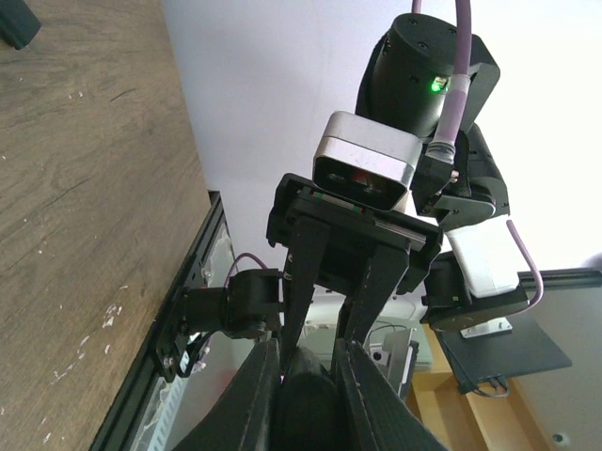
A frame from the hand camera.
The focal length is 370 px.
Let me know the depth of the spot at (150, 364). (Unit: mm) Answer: ~435 millimeters
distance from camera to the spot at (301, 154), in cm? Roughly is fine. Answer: ~74 centimeters
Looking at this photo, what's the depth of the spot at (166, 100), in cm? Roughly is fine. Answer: ~55 centimeters
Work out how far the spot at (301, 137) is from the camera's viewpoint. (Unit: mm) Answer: ~721 millimeters
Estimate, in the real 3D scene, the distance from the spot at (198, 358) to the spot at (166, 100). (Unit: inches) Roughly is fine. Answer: ~16 inches
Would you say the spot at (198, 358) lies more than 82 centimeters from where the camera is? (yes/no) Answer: no
